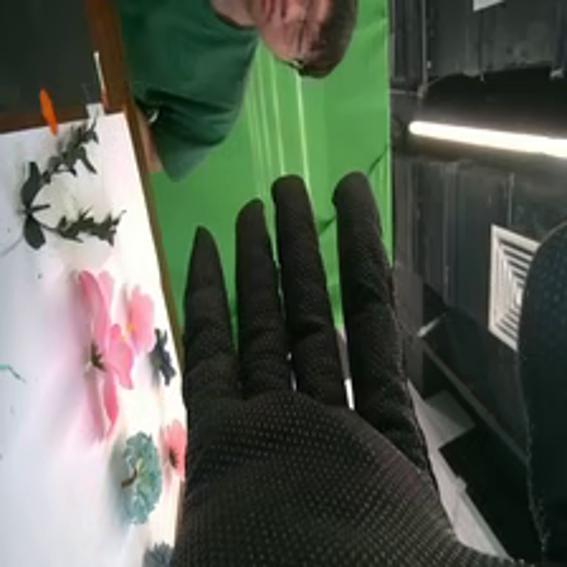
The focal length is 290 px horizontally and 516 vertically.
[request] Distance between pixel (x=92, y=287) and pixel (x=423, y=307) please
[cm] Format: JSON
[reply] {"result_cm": 265}
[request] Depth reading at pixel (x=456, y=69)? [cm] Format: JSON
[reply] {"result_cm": 194}
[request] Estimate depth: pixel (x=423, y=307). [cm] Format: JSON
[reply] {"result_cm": 250}
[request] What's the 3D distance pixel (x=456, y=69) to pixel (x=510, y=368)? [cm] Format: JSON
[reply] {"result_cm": 123}
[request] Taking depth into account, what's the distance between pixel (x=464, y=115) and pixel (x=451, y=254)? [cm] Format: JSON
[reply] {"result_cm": 56}
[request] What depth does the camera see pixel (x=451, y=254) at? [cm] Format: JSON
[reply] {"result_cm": 214}
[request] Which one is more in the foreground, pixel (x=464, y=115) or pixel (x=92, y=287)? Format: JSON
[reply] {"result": "pixel (x=92, y=287)"}
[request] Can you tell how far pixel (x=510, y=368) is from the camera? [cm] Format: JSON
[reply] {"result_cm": 198}
